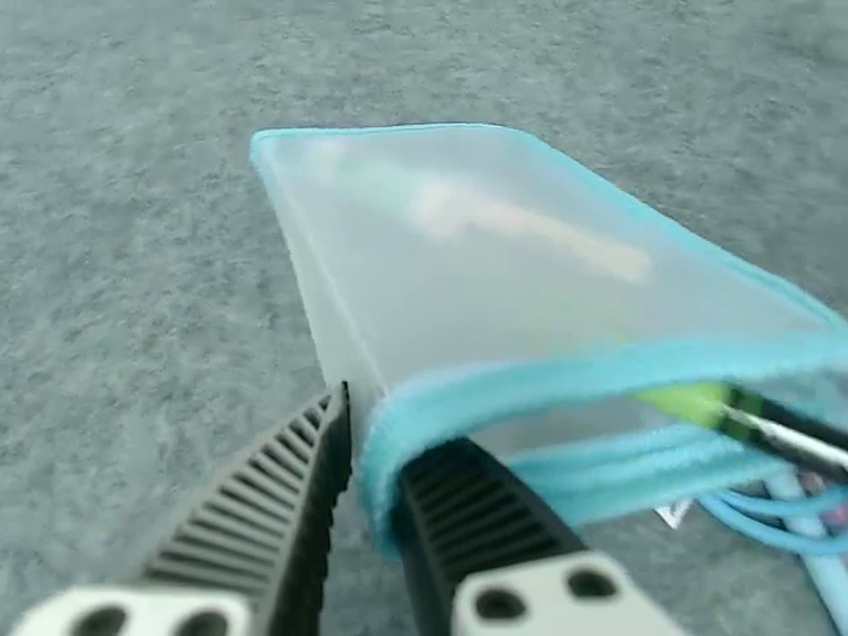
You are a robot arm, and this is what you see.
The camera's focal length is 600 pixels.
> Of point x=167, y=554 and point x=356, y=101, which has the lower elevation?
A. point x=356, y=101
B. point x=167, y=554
A
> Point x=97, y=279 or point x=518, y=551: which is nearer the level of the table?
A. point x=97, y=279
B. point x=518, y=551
A
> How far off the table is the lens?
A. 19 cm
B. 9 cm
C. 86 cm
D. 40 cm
A
